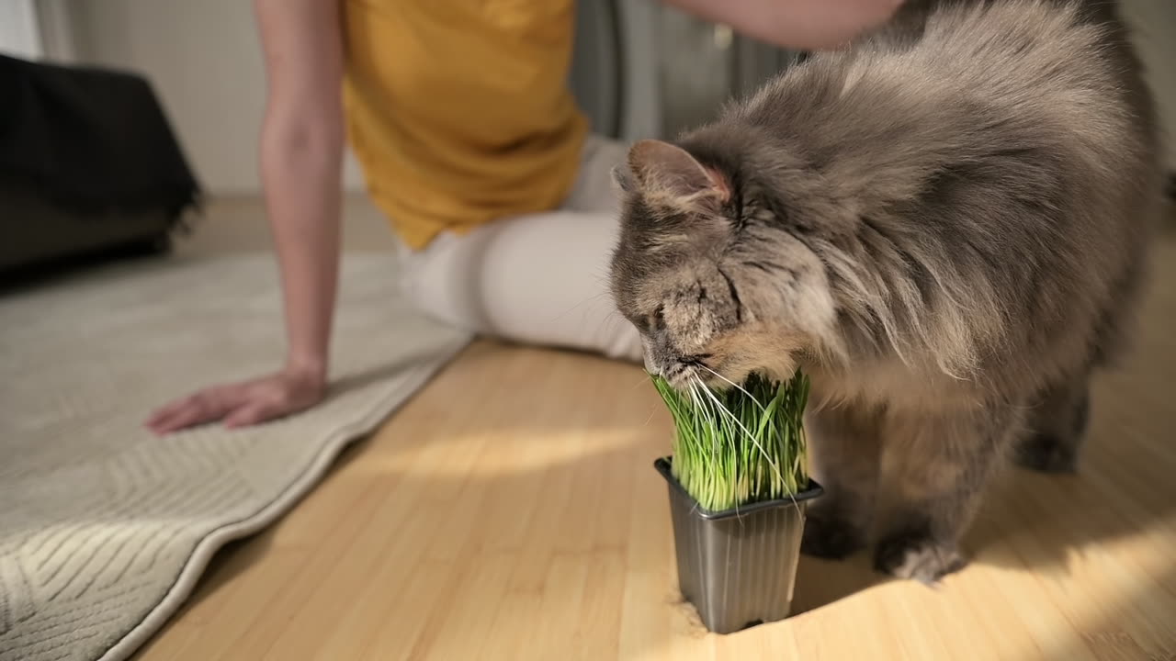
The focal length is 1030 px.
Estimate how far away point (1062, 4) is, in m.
0.578
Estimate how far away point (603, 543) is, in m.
0.628
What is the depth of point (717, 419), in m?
0.514
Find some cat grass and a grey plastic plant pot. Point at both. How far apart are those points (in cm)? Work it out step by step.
Cat grass: pixel (739, 440), depth ≈ 51.4 cm
Grey plastic plant pot: pixel (736, 556), depth ≈ 52.1 cm
Difference in the image plane ≈ 6.0 cm
Depth difference = 52.1 - 51.4 = 0.7 cm
Total distance = sqrt(difference in the image plane^2 + depth difference^2) = sqrt(6.0^2 + 0.7^2) = 6.0 cm
